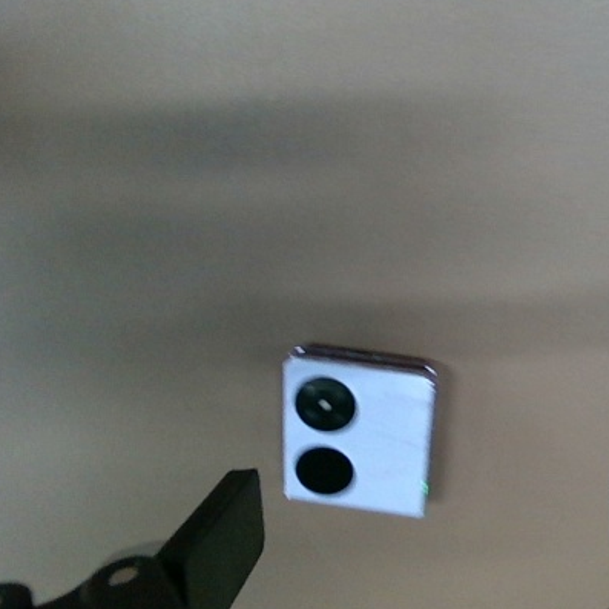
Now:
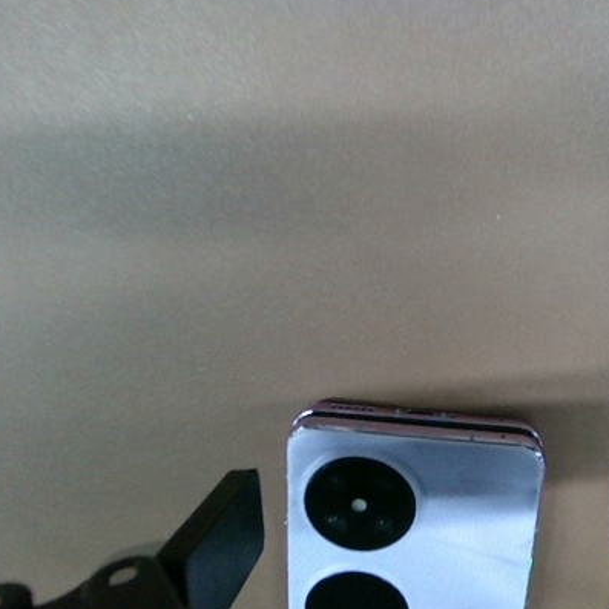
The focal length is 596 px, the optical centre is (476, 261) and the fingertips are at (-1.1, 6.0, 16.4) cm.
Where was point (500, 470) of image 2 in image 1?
[409, 387]
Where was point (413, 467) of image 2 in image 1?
[356, 384]
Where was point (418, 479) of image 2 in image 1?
[359, 391]
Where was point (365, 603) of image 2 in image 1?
[329, 465]
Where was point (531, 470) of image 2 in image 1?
[427, 388]
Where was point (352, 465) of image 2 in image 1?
[321, 380]
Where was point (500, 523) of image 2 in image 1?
[408, 420]
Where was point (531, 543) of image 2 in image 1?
[427, 436]
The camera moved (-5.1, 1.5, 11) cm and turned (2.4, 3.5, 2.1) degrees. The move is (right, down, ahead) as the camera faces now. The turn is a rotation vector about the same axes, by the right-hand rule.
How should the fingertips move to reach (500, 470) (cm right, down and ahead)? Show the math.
Match in image 1: (409, 387)
Lens distortion: small
Corrected for the turn = (409, 387) rotated by (-2.4, -3.5, -2.1) degrees = (376, 418)
Shift in x = 376 - 500 = -124 px
Pixels from centre = 376 - 476 = -100 px
Depth = (focal length * move right - pixels from centre * move ahead) / shift = (596 * (-5.1) - (-100) * 11) / (-124) = (-3039.6 - (-1100)) / (-124) = -1939.6 / (-124) = 15.6 cm
Right of the camera = (x - centre x) * depth / focal length = (500 - 476) * 15.6 / 596 = 0.6 cm
Down from the camera = (y - centre y) * depth / focal length = (470 - 261) * 15.6 / 596 = 5.5 cm
Offset = (right, down, depth) - fingertips = (0.6, 5.5, 15.6) - (-1.1, 6.0, 16.4) = (1.7, -0.5, -0.8) cm
If I closed now, would that point be between the fingertips? yes
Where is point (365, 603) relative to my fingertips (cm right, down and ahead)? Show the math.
Match in image 1: (329, 465)
Lens distortion: small
Corrected for the turn = (329, 465) rotated by (-2.4, -3.5, -2.1) degrees = (295, 503)
Shift in y = 503 - 603 = -100 px
Pixels from centre = 503 - 261 = 242 px
Depth = (focal length * move down - pixels from centre * move ahead) / shift = (596 * 1.5 - 242 * 11) / (-100) = (894 - 2662) / (-100) = -1768 / (-100) = 17.7 cm
Right of the camera = (x - centre x) * depth / focal length = (365 - 476) * 17.7 / 596 = -3.3 cm
Down from the camera = (y - centre y) * depth / focal length = (603 - 261) * 17.7 / 596 = 10.2 cm
Offset = (right, down, depth) - fingertips = (-3.3, 10.2, 17.7) - (-1.1, 6.0, 16.4) = (-2.2, 4.2, 1.3) cm
If I closed now, would that point be between the fingertips? no
